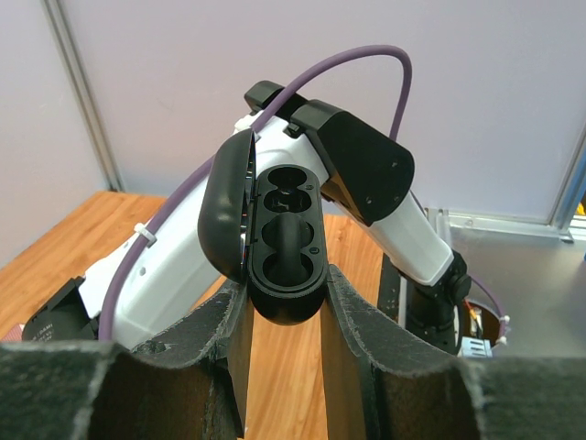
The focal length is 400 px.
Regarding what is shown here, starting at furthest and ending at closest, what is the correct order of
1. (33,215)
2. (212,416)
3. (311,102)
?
(33,215), (311,102), (212,416)

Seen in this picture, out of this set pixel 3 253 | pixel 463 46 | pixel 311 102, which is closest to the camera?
pixel 311 102

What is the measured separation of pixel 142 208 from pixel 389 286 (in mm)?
575

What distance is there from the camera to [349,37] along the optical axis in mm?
704

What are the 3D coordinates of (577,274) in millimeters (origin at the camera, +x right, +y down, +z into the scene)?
(487, 94, 670)

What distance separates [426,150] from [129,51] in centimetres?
64.3

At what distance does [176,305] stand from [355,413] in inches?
8.18

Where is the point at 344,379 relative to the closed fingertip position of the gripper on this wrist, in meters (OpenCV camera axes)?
(0.013, 0.016, -0.062)

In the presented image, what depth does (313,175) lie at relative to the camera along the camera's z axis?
14.9 centimetres

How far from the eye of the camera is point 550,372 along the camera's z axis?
3.4 cm

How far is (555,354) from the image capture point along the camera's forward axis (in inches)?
21.38

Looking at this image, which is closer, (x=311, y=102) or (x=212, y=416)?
(x=212, y=416)

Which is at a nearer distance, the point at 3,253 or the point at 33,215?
the point at 3,253

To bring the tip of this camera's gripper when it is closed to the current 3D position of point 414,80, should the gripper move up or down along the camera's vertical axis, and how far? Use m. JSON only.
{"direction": "up", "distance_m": 0.271}

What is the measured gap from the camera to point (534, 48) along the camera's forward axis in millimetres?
639

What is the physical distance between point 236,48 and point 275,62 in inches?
3.16

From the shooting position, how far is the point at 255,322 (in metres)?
0.62

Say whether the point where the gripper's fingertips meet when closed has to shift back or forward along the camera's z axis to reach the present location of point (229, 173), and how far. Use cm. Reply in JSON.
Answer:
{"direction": "back", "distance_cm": 3.2}

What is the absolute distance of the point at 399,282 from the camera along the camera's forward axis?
27.29 inches

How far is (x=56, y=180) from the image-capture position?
865mm

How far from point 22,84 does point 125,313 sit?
0.74m

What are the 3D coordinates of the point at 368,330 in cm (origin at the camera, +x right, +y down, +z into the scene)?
(1.7, 2.4, 8.7)

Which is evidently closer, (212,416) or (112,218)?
(212,416)

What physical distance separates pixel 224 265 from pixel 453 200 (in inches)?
31.70

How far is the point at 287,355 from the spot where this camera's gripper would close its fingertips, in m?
0.45

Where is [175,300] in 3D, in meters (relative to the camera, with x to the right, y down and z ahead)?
(-0.077, 0.052, 0.257)

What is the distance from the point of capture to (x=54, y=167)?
85.4cm
